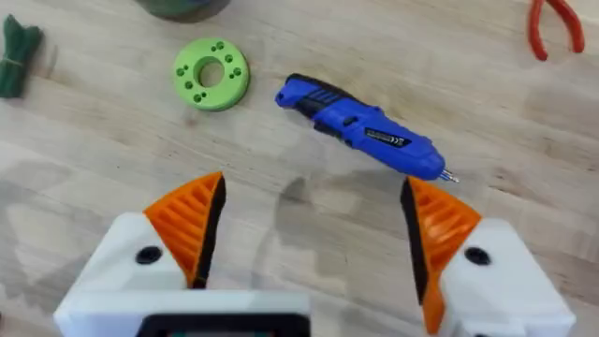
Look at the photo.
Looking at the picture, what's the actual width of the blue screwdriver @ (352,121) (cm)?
5.1
